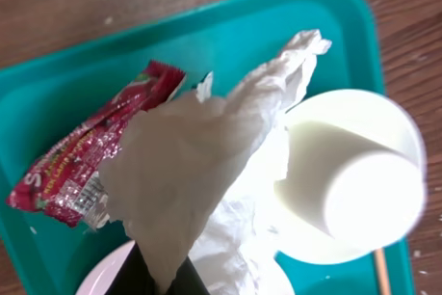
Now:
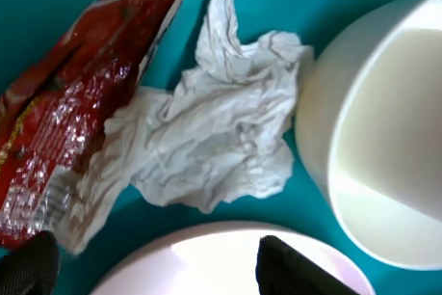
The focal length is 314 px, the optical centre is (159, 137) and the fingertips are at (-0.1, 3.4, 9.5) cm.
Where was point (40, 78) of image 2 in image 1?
[99, 119]
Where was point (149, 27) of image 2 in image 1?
[160, 101]
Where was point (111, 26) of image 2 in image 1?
[140, 97]
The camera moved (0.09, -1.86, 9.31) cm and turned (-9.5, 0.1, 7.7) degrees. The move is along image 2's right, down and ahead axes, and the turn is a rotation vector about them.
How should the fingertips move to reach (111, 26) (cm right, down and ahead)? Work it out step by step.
In image 1: (140, 97)
Lens distortion: small, but there's too little parallax to triangulate reliably
Depth by eye ≈ 10.9 cm
Right of the camera = (x - centre x) * depth / focal length = (111 - 159) * 10.9 / 314 = -1.7 cm
Down from the camera = (y - centre y) * depth / focal length = (26 - 137) * 10.9 / 314 = -3.9 cm
Offset = (right, down, depth) - fingertips = (-1.7, -3.9, 10.9) - (-0.1, 3.4, 9.5) = (-1.6, -7.3, 1.4) cm
Between the fingers? no
